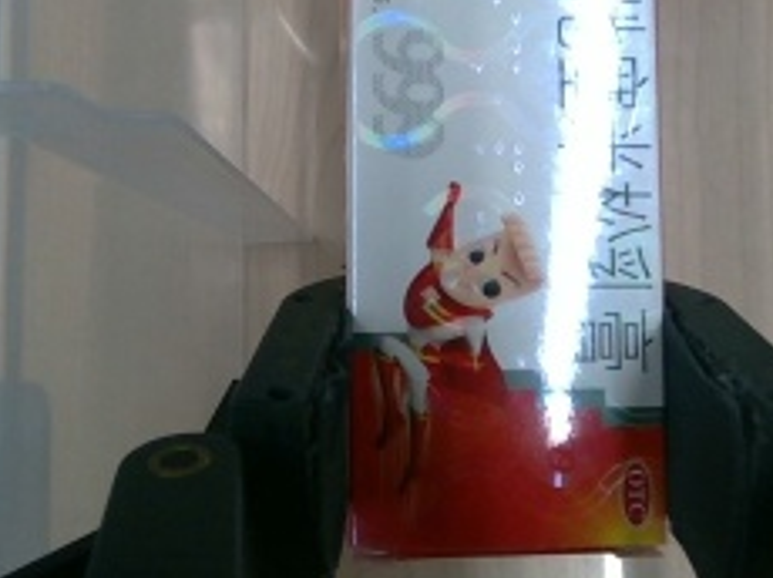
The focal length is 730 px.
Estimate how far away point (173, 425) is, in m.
0.161
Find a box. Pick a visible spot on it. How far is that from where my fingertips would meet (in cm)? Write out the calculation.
Where the fingertips would meet: at (489, 344), depth ≈ 11.2 cm
Box: at (505, 179), depth ≈ 9.4 cm
Ahead = object depth - fingertip depth = 9.4 - 11.2 = -1.8 cm
Right of the fingertips ≈ 0.1 cm
Down from the fingertips ≈ -2.2 cm
Straight-line distance = sqrt(ahead^2 + right^2 + down^2) = sqrt((-1.8)^2 + 0.1^2 + (-2.2)^2) = 2.8 cm
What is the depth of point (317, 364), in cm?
8.1
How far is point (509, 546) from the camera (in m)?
0.091
